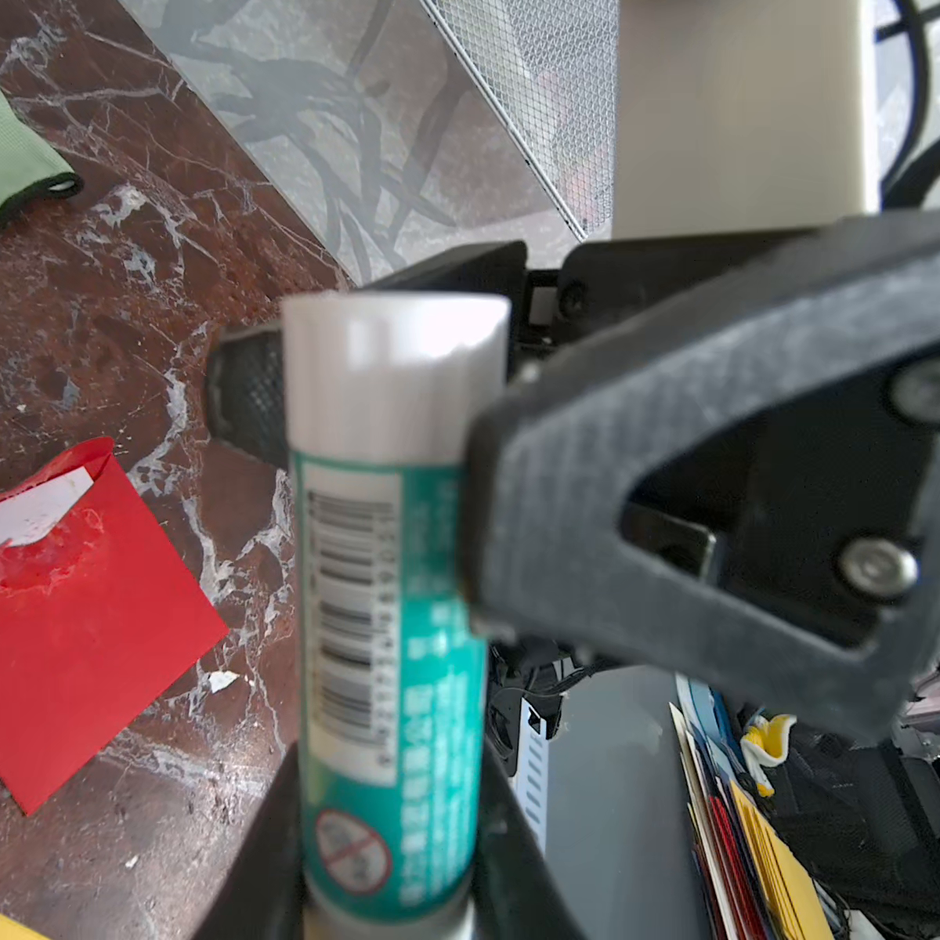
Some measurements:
A person stands in front of the camera, facing it. Which of their hands, right or left, is nearer to the red envelope?
=> right
Pulling the red envelope toward the side edge of the photo it's farthest from: right or left?
=> right
